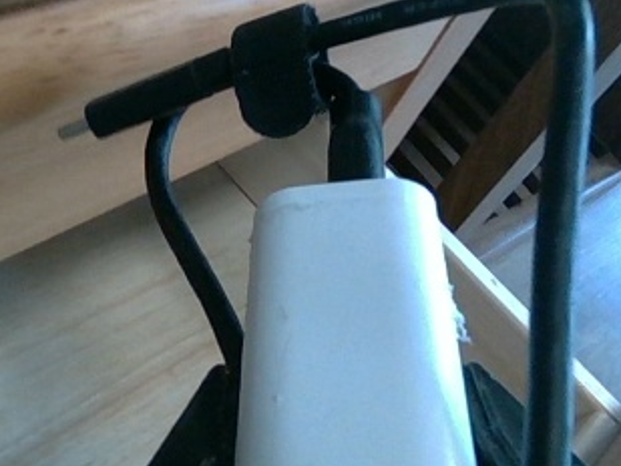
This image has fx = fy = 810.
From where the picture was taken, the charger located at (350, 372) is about 0.074 m away.
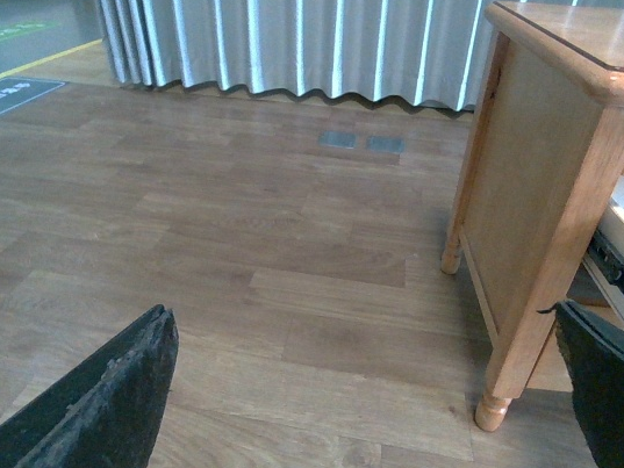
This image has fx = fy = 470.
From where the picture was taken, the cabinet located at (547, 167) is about 0.498 m away.
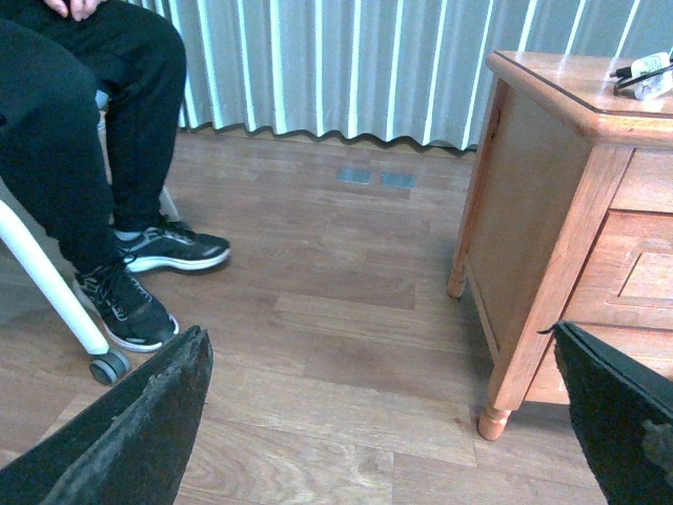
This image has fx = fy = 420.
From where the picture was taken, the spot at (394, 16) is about 1.546 m away.
